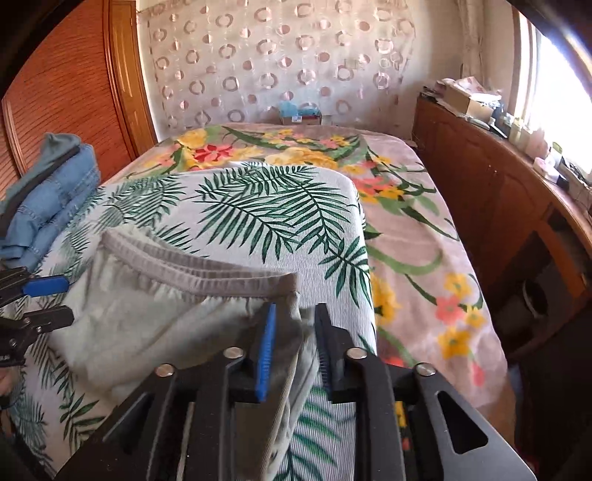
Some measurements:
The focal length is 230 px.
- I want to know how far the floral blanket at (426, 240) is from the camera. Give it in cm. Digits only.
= 56.3
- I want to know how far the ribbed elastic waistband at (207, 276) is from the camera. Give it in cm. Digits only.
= 15.4
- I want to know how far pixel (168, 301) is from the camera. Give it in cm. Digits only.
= 14.1
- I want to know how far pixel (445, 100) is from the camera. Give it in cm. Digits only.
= 107.2
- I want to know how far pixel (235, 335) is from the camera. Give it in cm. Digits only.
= 12.8
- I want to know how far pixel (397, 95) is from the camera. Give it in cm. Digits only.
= 137.5
